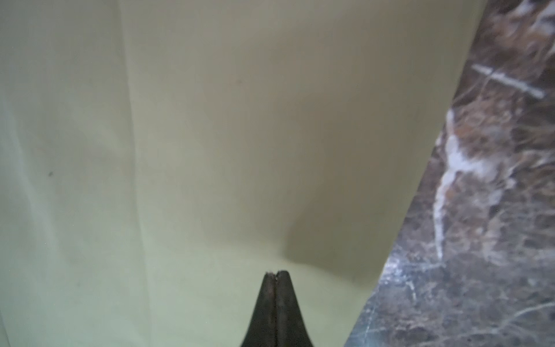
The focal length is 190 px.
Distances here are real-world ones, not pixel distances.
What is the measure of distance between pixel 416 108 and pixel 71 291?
226mm

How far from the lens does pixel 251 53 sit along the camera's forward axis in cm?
8.8

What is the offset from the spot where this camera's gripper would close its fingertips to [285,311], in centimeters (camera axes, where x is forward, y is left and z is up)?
(-2.6, -0.4, 0.5)

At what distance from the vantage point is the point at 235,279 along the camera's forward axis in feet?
0.377

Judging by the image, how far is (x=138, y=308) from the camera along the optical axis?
0.120 metres

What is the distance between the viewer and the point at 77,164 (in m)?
0.105

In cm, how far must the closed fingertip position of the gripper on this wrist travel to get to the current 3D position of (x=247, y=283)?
3.0

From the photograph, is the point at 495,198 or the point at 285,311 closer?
the point at 285,311

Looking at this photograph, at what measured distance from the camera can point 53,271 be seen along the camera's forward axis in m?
0.124

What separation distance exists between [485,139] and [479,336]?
9.8 centimetres

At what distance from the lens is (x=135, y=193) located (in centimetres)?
10.4

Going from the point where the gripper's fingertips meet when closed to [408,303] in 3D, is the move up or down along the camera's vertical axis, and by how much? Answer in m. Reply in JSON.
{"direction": "down", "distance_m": 0.017}

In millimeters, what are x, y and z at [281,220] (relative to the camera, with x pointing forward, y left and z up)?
(107, -2, -25)

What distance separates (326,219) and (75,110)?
0.462 ft

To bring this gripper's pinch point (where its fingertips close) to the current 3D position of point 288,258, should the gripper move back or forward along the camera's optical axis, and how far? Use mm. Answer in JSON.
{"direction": "forward", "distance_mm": 18}

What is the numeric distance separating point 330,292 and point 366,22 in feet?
0.428

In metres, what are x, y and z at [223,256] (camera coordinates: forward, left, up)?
(0.112, 0.031, -0.045)

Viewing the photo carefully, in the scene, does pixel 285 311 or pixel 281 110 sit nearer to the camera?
pixel 285 311

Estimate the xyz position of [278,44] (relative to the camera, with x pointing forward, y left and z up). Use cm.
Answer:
(8.8, 0.0, 5.4)

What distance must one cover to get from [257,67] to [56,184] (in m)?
0.128

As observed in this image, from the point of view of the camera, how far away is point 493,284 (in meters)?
0.097

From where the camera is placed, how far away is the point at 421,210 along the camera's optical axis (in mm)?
98

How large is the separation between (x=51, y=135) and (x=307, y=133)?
0.136 meters

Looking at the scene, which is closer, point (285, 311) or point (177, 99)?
point (285, 311)

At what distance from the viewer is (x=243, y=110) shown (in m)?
0.093
